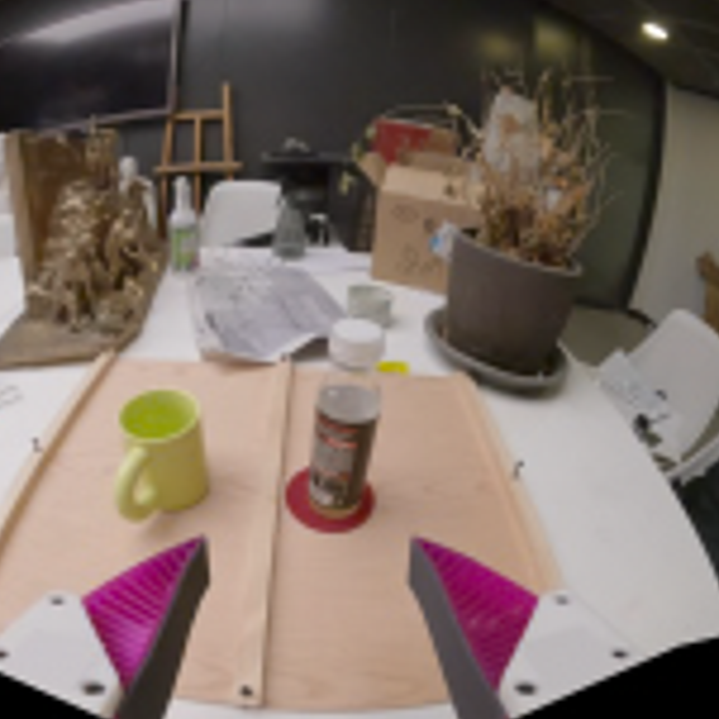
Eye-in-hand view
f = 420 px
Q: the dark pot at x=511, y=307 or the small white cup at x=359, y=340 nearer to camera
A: The small white cup
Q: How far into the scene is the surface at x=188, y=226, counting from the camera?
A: ~82.2 cm
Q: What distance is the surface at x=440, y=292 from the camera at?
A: ~96.0 cm
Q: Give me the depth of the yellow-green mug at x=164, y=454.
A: ~31.9 cm
